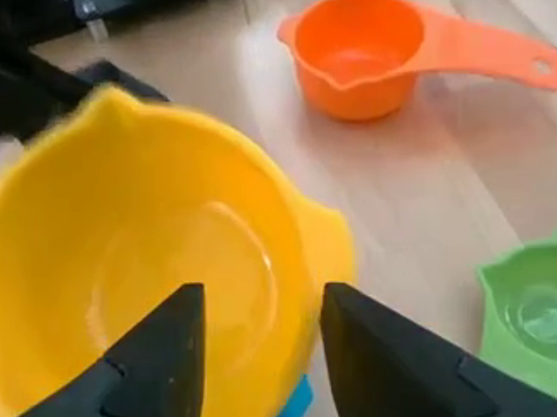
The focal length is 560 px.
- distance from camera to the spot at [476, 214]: 10.9 in.
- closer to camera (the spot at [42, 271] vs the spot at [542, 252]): The spot at [42, 271].
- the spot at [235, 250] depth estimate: 5.1 in.
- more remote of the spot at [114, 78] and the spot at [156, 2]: The spot at [156, 2].
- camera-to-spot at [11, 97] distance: 6.0 in.
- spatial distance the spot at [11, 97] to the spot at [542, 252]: 8.2 in.
